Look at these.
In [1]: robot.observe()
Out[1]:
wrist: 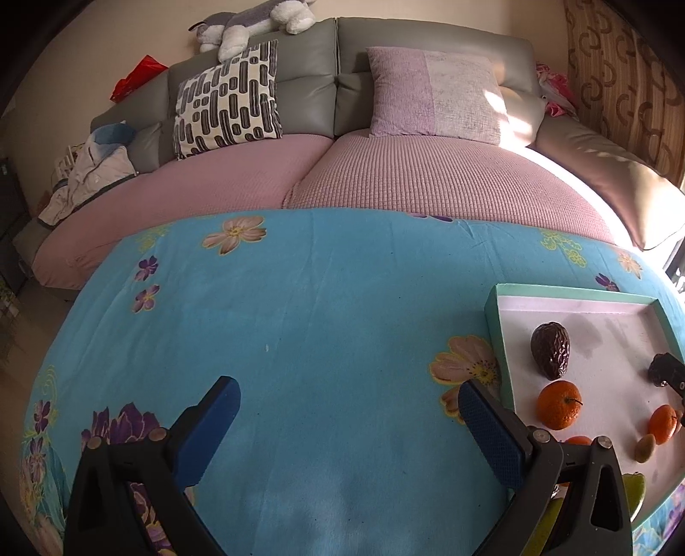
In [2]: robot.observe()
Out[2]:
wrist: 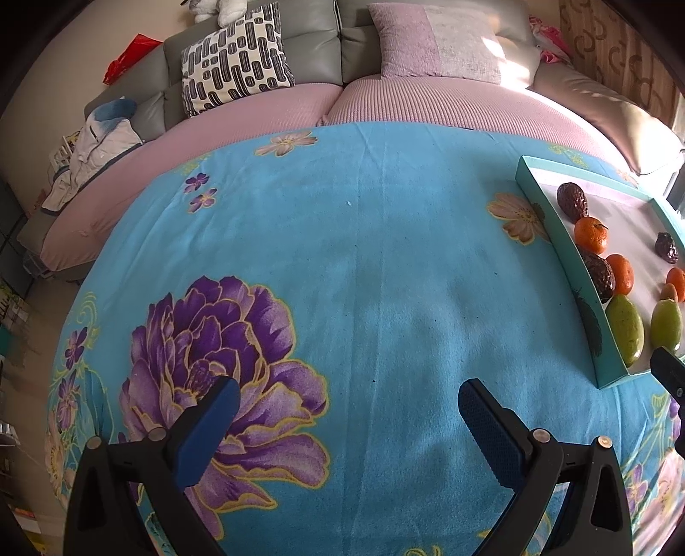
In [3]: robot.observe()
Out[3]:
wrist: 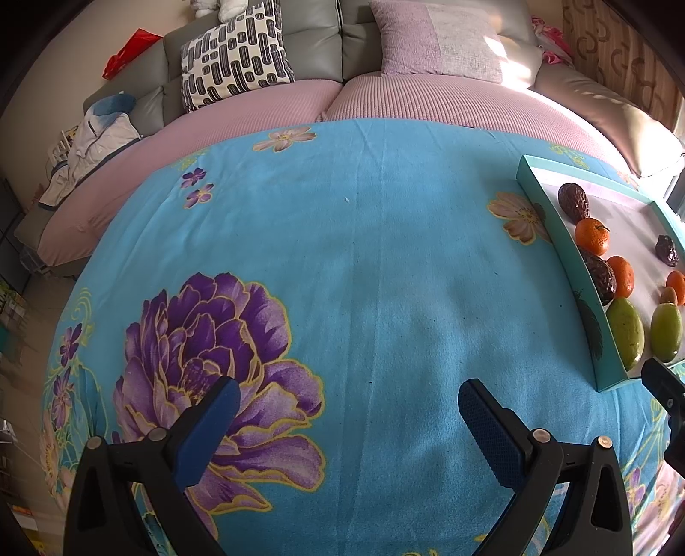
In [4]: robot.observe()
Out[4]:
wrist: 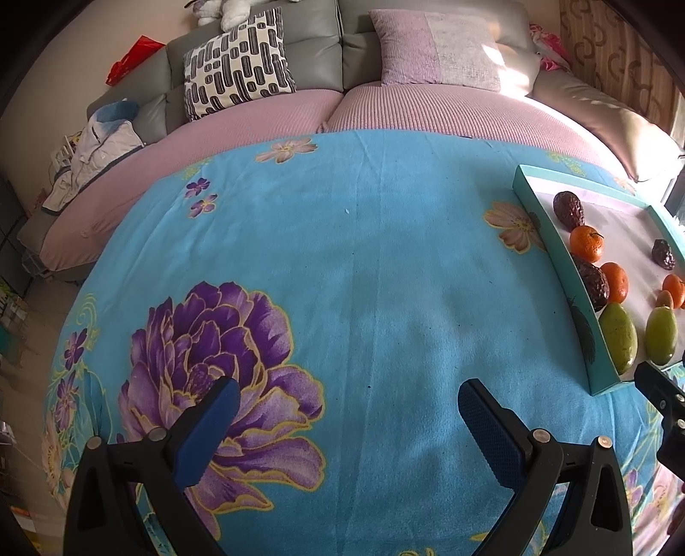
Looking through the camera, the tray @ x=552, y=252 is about 16.8 cm away.
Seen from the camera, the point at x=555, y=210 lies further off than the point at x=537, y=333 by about 5.0 cm.
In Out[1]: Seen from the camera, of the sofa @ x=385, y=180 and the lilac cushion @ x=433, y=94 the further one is the lilac cushion.
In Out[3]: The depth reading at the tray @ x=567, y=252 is 14.7 cm.
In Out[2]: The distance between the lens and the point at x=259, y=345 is 15.7 cm.
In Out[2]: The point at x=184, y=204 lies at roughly 26.7 cm from the camera.
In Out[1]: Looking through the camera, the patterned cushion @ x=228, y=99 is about 54.9 cm away.
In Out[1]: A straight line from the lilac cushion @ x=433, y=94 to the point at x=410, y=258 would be 56.2 cm long.
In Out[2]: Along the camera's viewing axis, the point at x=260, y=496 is 10.8 cm out.
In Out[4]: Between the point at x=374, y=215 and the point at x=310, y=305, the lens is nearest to the point at x=310, y=305.
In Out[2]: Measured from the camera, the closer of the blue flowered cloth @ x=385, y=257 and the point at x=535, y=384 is the point at x=535, y=384.
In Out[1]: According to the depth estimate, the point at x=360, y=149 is 49.5 cm from the camera.
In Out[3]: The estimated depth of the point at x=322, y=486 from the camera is 10.8 cm.
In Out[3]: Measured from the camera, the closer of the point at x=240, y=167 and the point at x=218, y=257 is the point at x=218, y=257.
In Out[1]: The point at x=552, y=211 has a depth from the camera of 32.3 cm.
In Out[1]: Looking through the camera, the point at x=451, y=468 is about 13.2 cm away.
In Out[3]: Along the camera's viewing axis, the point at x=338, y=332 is 15.2 cm out.
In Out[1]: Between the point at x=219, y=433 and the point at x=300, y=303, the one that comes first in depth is the point at x=219, y=433.
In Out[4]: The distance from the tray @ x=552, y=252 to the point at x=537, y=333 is 8.0 cm.
